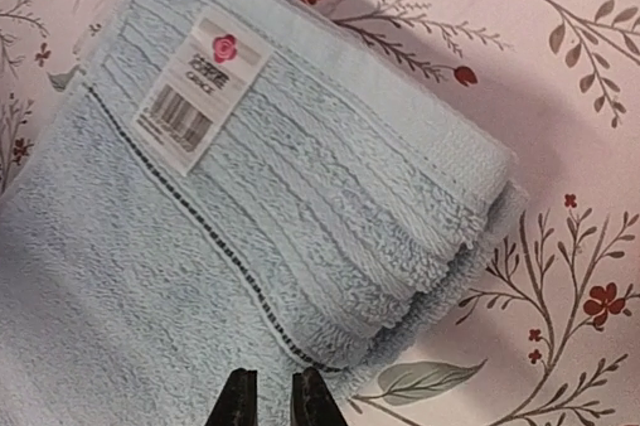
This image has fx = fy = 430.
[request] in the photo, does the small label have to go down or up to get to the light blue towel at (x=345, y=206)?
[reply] down
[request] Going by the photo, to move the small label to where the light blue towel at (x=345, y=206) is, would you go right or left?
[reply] right
